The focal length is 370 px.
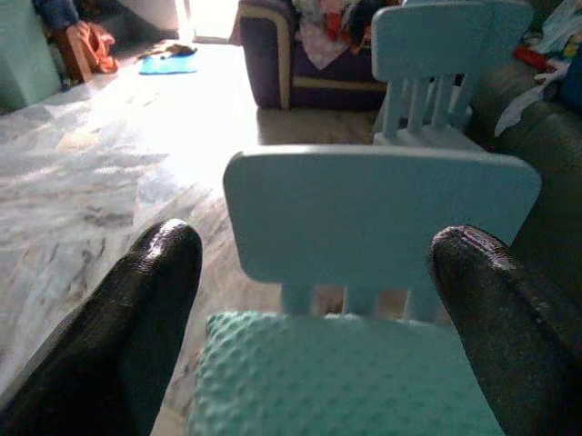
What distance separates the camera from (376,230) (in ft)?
1.481

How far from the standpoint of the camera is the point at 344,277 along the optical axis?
19.47 inches

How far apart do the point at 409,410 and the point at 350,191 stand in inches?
9.52

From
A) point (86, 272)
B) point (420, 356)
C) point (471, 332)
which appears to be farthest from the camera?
point (86, 272)

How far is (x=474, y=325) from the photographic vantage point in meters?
0.085

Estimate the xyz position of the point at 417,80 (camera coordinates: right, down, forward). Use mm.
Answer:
(368, -415, 1113)

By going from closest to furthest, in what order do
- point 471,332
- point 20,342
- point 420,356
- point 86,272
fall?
1. point 471,332
2. point 420,356
3. point 20,342
4. point 86,272

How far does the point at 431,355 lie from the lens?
0.445 m

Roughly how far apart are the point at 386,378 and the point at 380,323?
8.4 cm

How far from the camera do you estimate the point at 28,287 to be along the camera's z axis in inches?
42.82

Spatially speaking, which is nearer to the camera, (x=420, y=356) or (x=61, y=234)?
(x=420, y=356)

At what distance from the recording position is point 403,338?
1.524ft

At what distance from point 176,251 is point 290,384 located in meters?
0.362

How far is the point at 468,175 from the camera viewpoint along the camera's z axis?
0.413m

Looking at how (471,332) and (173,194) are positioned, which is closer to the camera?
(471,332)

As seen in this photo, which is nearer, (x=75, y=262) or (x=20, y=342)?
(x=20, y=342)

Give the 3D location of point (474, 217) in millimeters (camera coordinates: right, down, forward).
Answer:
(211, 0, 437)

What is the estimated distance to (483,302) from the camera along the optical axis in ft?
0.264

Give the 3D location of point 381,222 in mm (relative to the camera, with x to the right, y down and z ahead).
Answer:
(103, 7, 446)

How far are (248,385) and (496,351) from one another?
1.237ft

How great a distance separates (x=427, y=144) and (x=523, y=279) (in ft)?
3.791

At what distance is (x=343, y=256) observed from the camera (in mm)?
475

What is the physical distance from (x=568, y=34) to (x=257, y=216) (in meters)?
1.406
